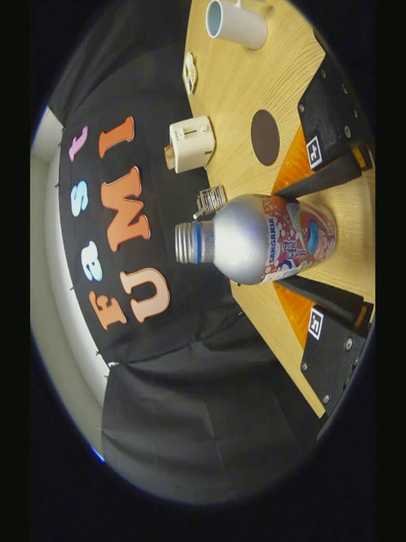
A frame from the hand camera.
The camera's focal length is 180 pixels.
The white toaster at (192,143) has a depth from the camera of 45.5 cm.
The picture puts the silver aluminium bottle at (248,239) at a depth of 9.4 cm.
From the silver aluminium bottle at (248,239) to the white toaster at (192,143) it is 51.3 cm.
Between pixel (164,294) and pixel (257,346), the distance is 63.1 cm.
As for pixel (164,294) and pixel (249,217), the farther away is pixel (164,294).
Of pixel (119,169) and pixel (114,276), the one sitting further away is pixel (114,276).
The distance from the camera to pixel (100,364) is 102.3 cm.
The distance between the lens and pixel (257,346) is 89.6 cm.
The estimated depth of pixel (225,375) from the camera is 82.5 cm.
